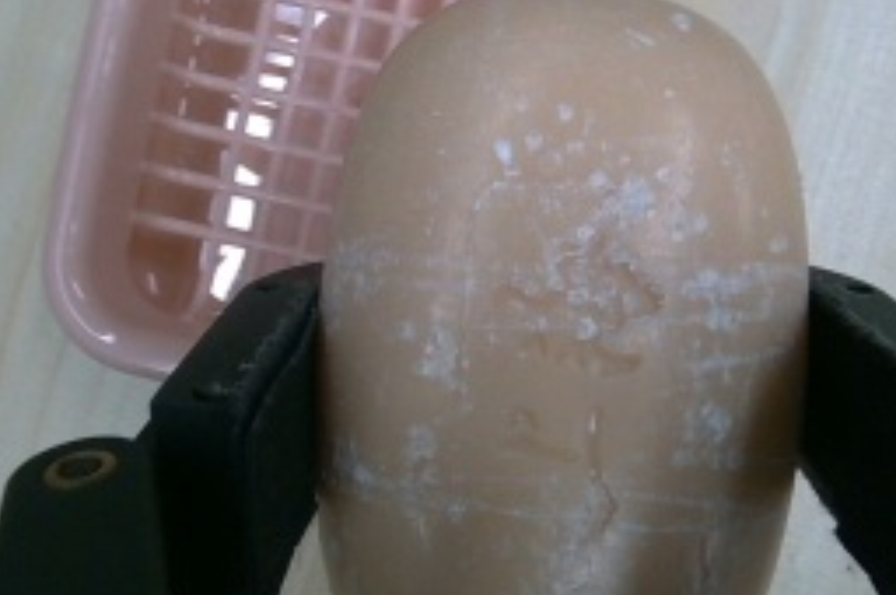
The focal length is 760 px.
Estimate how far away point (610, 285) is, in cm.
7.4
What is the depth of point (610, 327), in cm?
7.4
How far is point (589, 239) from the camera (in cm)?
7.4
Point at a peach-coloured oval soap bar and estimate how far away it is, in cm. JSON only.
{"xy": [565, 281], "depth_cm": 7.4}
